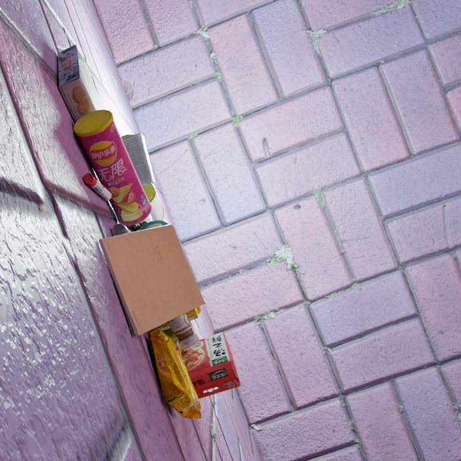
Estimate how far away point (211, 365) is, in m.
1.122
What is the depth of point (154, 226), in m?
1.204
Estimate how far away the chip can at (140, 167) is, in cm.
151.2
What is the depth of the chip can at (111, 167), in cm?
108.4
